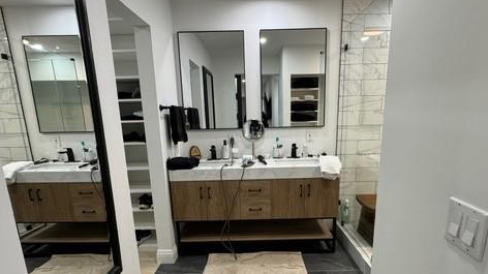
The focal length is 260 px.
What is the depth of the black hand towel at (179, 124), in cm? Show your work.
Edge pixels: (173, 105), (176, 144)
Actual size ≈ 37.2 cm
Size in pixels = sqrt((176 - 173)^2 + (144 - 105)^2) = 39 px
Distance from the camera = focal length * actual size / size in pixels = 260 * 37.2 / 39 = 248.0 cm
